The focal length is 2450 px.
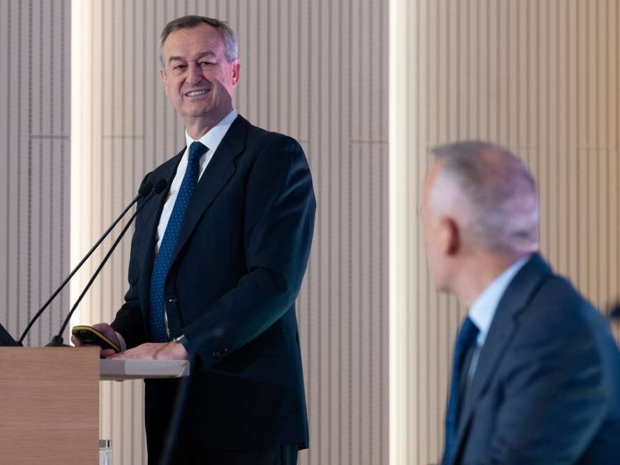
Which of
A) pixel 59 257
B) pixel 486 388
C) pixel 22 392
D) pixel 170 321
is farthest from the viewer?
pixel 59 257

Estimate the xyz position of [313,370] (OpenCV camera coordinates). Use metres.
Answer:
(0.01, 0.56, 9.87)

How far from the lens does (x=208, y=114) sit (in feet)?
19.6

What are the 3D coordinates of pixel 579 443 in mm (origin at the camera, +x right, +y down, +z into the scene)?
(350, 274, 3174)

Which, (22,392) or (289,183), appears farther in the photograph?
(289,183)

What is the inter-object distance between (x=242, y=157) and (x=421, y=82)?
4.31 metres

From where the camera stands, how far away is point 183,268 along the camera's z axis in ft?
18.7

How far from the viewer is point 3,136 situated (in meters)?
9.61

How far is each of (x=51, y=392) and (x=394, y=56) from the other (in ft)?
17.9

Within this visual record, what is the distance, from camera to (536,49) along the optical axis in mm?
10156

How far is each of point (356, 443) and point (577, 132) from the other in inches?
62.6

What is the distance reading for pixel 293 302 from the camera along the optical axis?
222 inches

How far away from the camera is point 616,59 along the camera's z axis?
1019 centimetres

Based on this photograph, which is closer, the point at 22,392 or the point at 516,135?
the point at 22,392

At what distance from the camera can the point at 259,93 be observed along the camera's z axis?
32.4 feet

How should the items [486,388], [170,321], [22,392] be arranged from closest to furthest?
[486,388] → [22,392] → [170,321]

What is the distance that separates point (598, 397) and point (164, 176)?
316 cm

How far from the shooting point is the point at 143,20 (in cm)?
985

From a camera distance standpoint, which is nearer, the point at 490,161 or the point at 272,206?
the point at 490,161

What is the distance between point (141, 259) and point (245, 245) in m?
0.38

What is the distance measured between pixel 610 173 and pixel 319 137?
123cm

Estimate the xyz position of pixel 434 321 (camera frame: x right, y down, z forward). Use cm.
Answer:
(51, 36, 996)

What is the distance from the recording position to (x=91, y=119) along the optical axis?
9.79m
